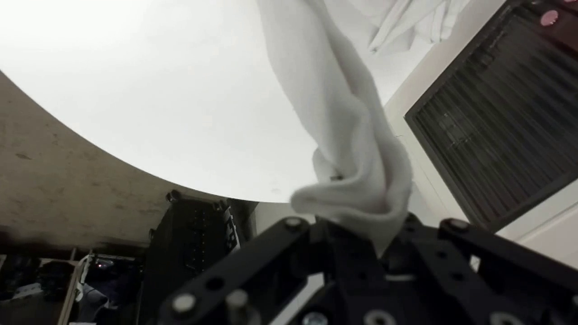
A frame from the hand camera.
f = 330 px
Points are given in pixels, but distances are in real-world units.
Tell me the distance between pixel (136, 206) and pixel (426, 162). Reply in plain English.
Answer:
1963 mm
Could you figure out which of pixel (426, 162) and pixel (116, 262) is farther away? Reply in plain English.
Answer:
Pixel (116, 262) lies farther out.
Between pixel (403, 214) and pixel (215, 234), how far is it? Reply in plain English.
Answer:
Straight line: 1716 mm.
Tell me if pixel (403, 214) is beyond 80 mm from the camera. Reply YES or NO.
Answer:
YES
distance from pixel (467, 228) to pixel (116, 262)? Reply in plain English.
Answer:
Just about 2396 mm.
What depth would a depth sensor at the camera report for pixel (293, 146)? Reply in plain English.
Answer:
Its depth is about 580 mm.
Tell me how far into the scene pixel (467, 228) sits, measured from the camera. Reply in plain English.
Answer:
Roughly 120 mm from the viewpoint.
